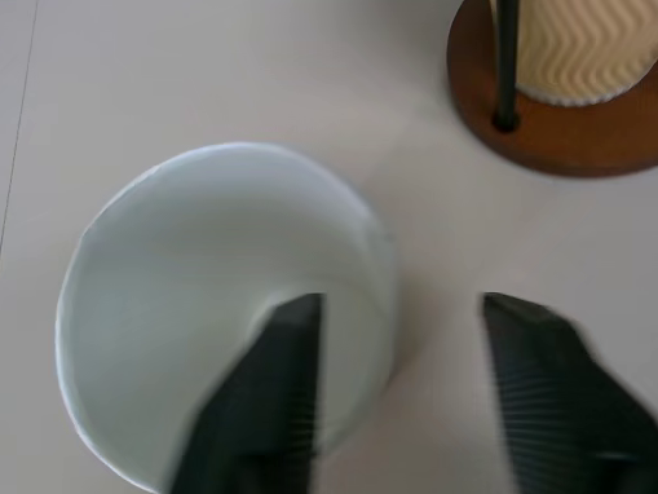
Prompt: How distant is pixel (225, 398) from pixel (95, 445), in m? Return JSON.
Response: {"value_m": 0.048}

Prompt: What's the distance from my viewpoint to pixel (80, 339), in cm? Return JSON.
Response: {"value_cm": 11.5}

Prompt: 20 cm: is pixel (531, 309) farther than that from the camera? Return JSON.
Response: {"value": false}

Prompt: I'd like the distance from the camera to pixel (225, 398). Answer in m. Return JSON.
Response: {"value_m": 0.072}

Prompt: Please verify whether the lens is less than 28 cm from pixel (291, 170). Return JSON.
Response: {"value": true}

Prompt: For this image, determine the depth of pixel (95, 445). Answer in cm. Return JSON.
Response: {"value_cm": 10.2}

